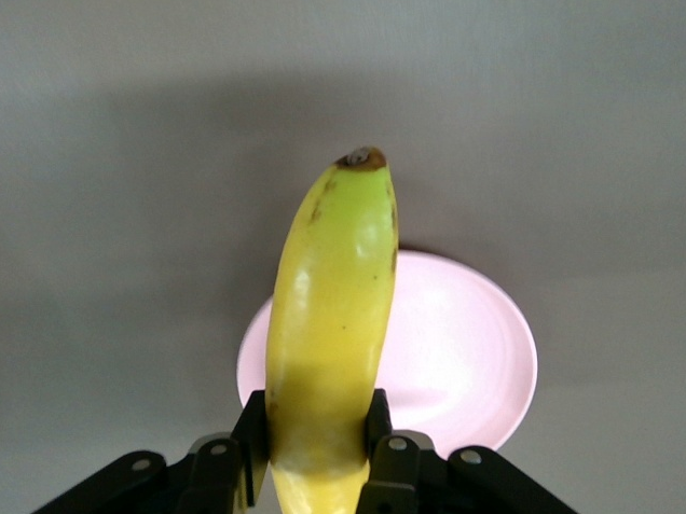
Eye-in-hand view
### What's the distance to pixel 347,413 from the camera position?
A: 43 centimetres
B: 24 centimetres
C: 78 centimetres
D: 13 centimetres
D: 13 centimetres

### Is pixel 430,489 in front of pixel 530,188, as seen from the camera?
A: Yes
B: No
A: Yes

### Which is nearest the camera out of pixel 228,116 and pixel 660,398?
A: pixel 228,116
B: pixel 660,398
A: pixel 228,116

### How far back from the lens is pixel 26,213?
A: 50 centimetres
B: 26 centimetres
B: 26 centimetres

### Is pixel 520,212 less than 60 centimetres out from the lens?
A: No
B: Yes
B: Yes

